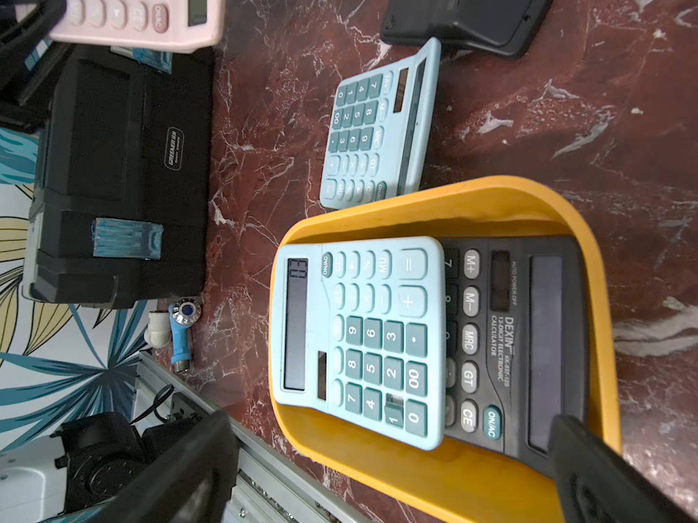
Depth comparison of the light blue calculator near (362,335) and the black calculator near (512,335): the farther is the light blue calculator.
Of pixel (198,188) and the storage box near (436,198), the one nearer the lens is the storage box near (436,198).
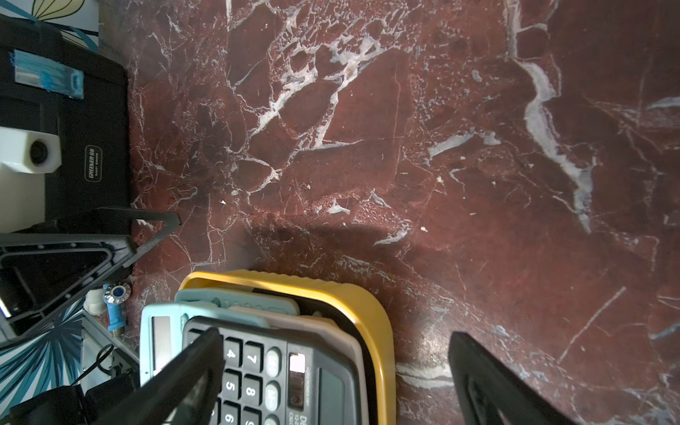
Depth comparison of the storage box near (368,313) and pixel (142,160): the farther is pixel (142,160).
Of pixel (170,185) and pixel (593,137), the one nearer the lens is pixel (593,137).
